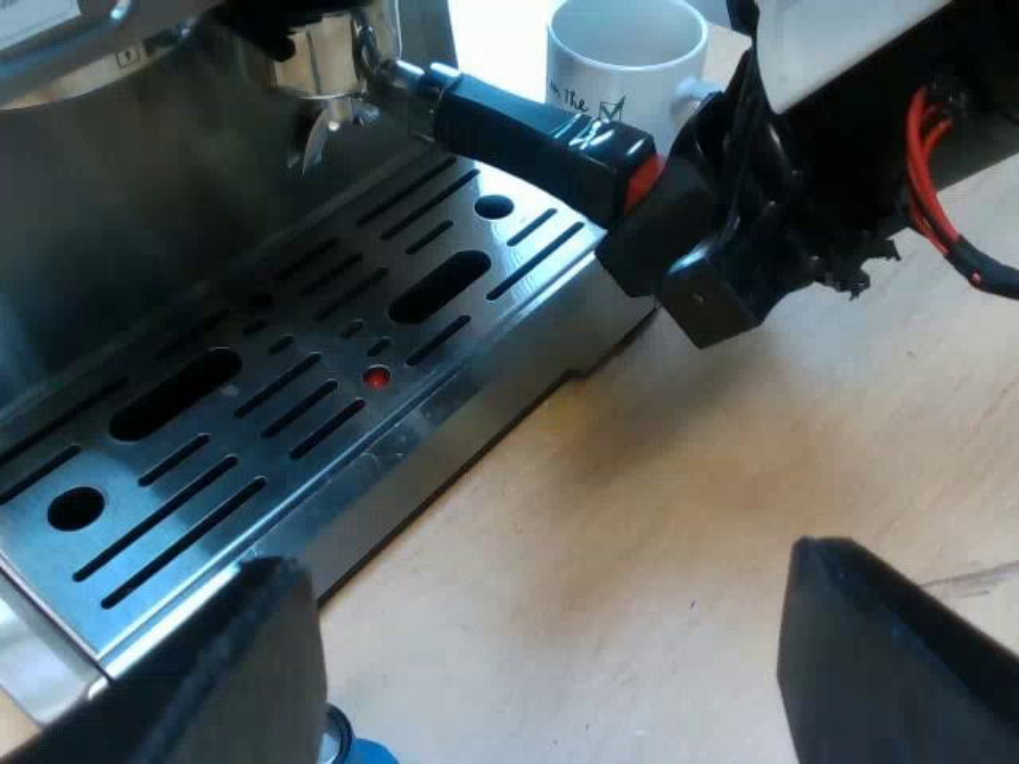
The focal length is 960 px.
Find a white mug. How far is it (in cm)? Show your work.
Position in the image: (653, 75)
Edges: (548, 76), (701, 76)
Span in the image = 701 − 548 = 153 px
Real span ≈ 7.6 cm
Distance = focal length × real span / span in the image = 960 × 7.6 / 153 = 47.7 cm
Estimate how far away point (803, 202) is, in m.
0.240
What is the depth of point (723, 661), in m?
0.364
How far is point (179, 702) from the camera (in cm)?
8.3
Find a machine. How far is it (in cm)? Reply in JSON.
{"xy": [306, 258], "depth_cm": 42.5}
